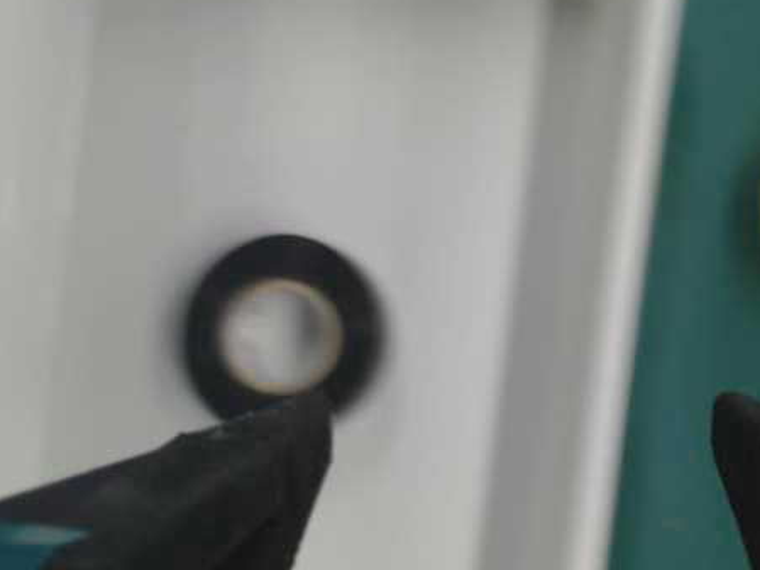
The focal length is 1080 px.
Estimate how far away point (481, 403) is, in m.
0.368
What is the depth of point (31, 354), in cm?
37.3
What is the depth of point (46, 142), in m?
0.371
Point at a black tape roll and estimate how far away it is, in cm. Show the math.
Pixel: (298, 264)
Endpoints: (185, 330), (379, 318)
Span in pixels = √((379 − 185)² + (330 − 318)²) = 194 px
Physical span ≈ 6.4 cm
Distance = focal length × physical span / span in pixels = 1080 × 6.4 / 194 = 35.6 cm
